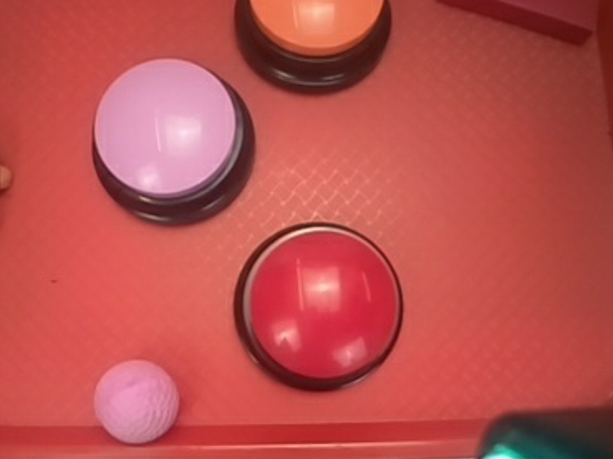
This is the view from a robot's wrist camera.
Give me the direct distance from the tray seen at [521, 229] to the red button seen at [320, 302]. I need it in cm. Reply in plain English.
The distance separating the tray seen at [521, 229] and the red button seen at [320, 302] is roughly 12.8 cm.

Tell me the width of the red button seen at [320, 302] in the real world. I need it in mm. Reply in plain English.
The real-world width of the red button seen at [320, 302] is close to 80 mm.

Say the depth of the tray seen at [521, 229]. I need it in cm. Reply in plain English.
The camera is separated from the tray seen at [521, 229] by 30.0 cm.

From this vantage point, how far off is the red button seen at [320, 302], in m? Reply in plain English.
The red button seen at [320, 302] lies at roughly 0.259 m from the camera.

